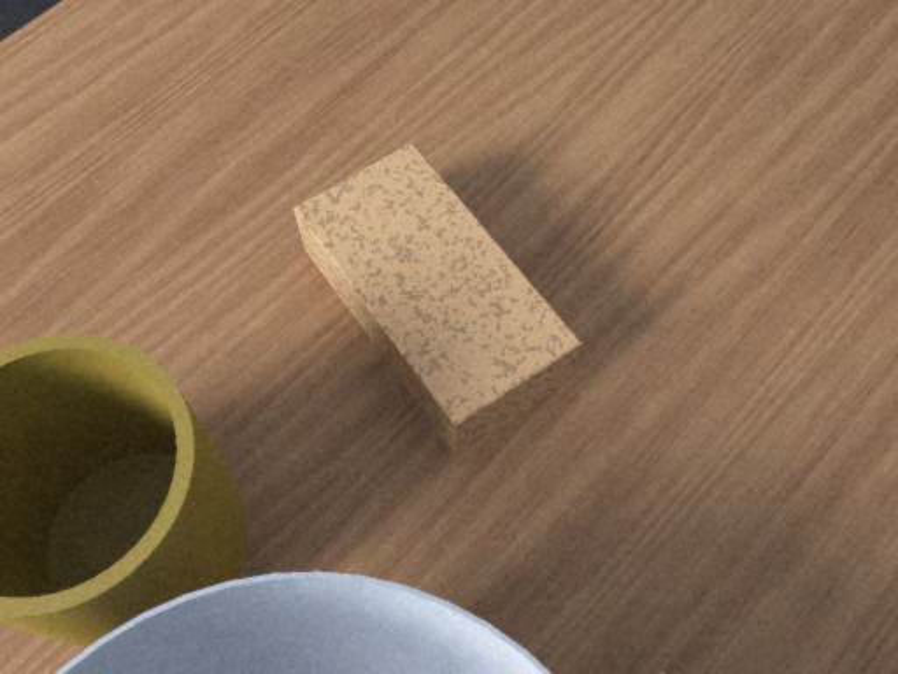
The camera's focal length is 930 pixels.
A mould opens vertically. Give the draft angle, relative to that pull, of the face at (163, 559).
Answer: ~0°.
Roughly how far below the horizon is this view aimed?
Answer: ~63°.
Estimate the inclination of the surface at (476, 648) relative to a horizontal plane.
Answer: ~81°.
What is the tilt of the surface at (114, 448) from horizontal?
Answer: ~85°.
